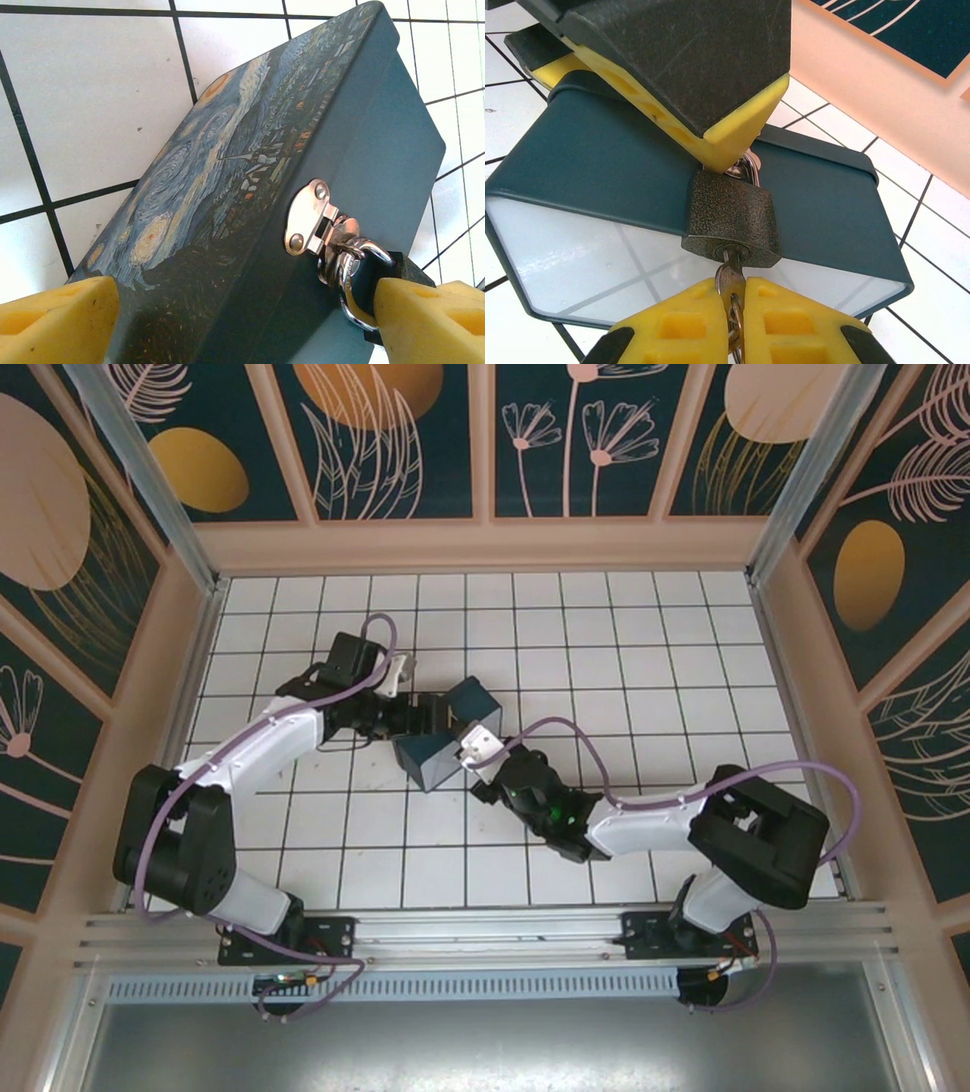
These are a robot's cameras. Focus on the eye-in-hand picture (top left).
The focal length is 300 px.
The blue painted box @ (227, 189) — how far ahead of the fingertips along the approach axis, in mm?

Roughly 22 millimetres.

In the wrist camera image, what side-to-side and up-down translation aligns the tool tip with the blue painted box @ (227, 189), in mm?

Left: 6 millimetres; up: 25 millimetres.

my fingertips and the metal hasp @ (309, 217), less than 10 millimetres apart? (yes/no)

No.

